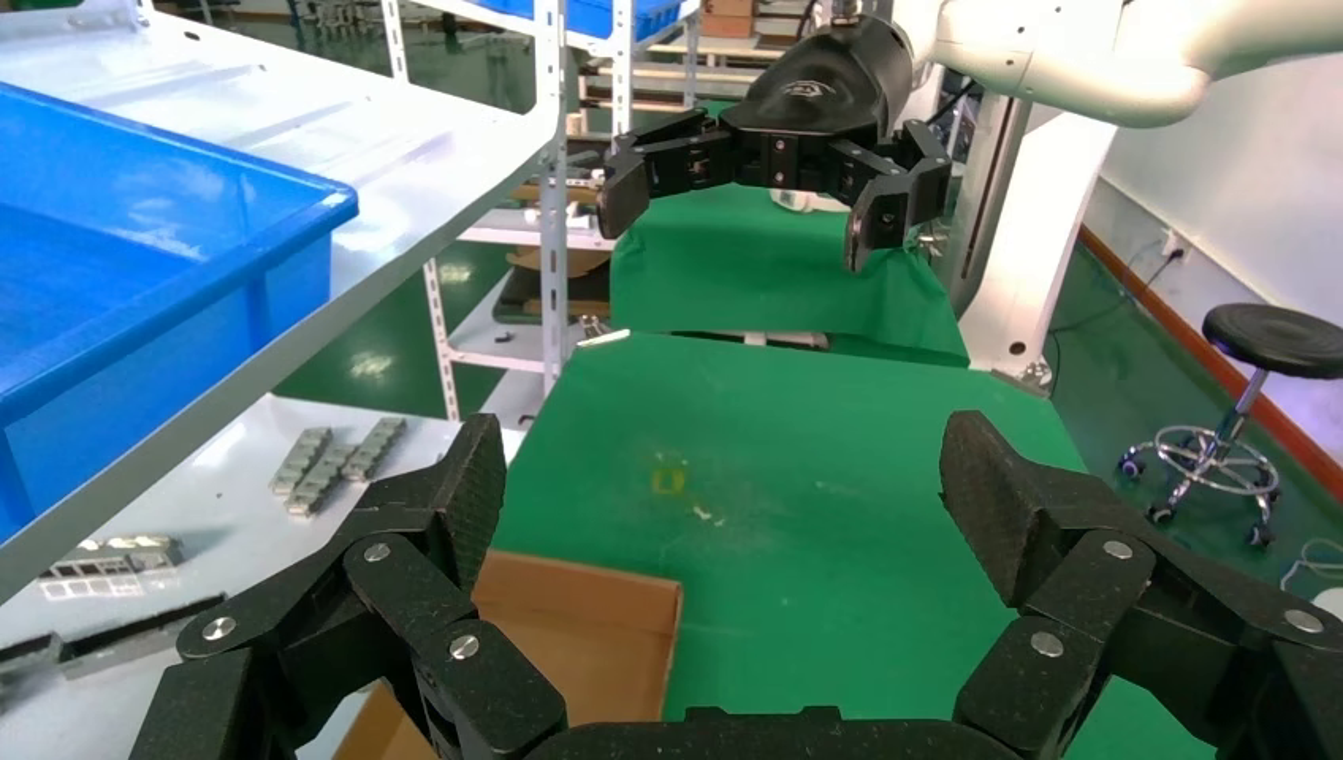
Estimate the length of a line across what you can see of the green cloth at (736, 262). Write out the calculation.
Real span ≈ 62.8 cm
Opposite edges: (616, 249), (939, 286)
Apparent span = √((939 - 616)² + (286 - 249)²) = 325 px
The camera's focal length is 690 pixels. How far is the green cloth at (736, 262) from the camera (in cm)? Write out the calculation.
Depth = focal length × real span / apparent span = 690 × 62.8 / 325 = 133.3 cm
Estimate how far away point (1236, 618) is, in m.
0.094
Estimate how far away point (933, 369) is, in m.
0.874
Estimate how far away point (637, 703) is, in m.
0.488
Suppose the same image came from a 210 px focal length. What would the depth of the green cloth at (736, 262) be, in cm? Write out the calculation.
Depth = focal length × real span / apparent span = 210 × 62.8 / 325 = 40.6 cm
